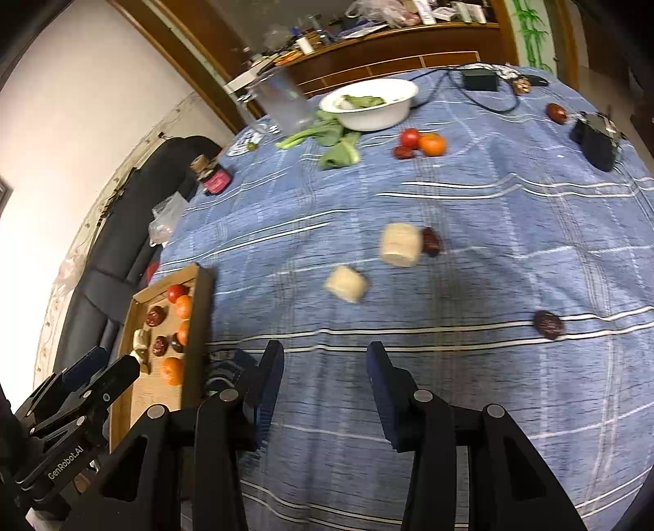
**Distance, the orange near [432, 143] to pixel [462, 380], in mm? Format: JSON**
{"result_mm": 253}

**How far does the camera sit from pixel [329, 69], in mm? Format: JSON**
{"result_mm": 693}

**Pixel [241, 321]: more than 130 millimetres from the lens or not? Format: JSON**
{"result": true}

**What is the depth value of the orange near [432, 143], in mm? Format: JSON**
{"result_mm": 243}

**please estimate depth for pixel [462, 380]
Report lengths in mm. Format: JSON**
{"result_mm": 150}

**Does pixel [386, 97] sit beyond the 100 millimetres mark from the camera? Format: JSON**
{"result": true}

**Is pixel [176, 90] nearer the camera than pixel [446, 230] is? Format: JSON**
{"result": false}

